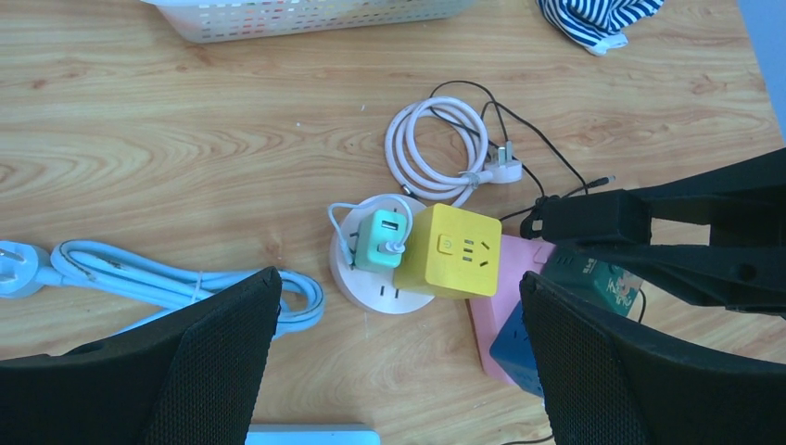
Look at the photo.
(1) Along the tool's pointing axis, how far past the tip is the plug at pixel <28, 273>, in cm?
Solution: In the gripper's forward direction, the gap from the tips to the plug at pixel <28, 273> measures 5.2 centimetres.
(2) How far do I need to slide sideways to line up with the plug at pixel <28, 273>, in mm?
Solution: The left/right displacement of the plug at pixel <28, 273> relative to the tool tip is 235 millimetres left.
